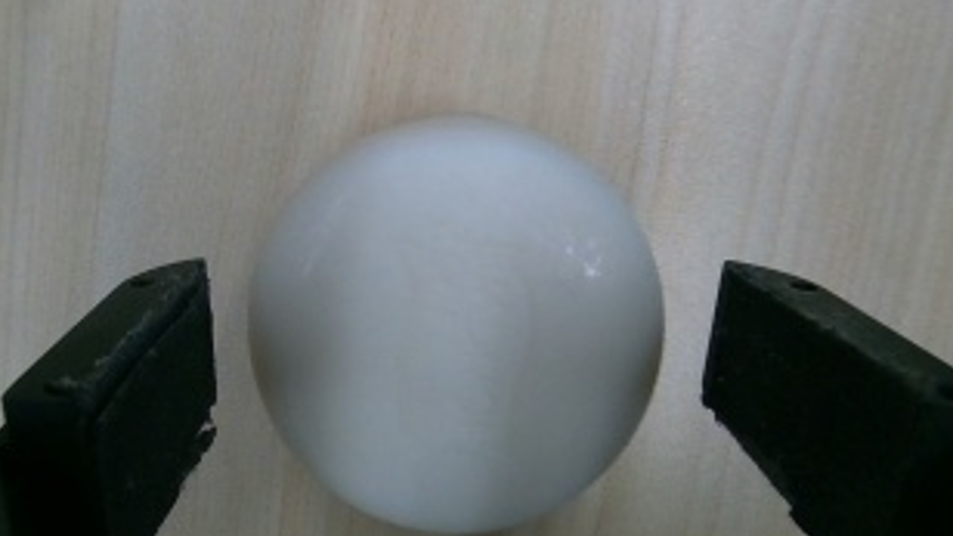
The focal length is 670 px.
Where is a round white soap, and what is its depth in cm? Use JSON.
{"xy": [453, 320], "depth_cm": 9.8}
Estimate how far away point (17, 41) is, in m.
0.131
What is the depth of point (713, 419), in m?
0.136
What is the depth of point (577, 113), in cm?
12.9
